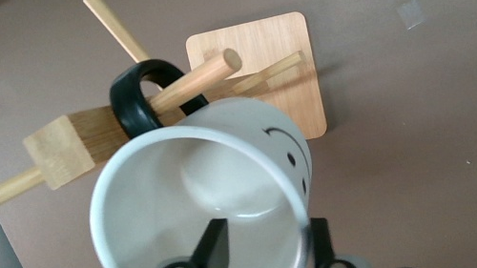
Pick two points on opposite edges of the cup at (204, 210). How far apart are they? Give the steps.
Physical size ≈ 9.1 cm
Endpoints: (91, 207), (306, 213)
Size in the image = √((306 - 91)² + (213 - 207)²) = 215 px
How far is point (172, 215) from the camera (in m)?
0.193
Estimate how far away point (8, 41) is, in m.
0.537
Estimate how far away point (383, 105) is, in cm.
46.2
